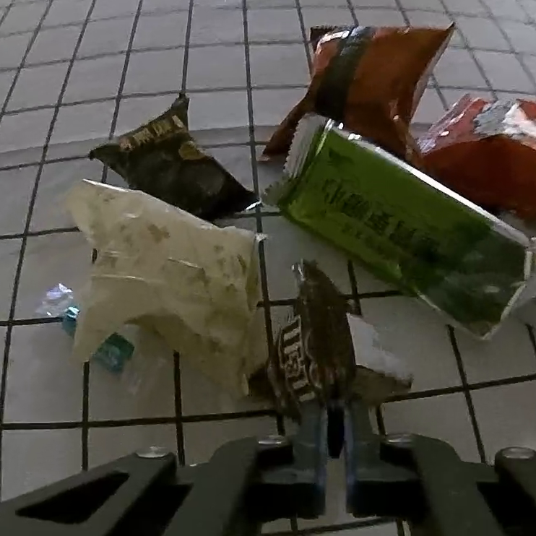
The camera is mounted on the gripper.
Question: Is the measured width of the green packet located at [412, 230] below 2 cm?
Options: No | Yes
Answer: No

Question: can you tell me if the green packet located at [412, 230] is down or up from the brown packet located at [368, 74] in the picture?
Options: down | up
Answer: down

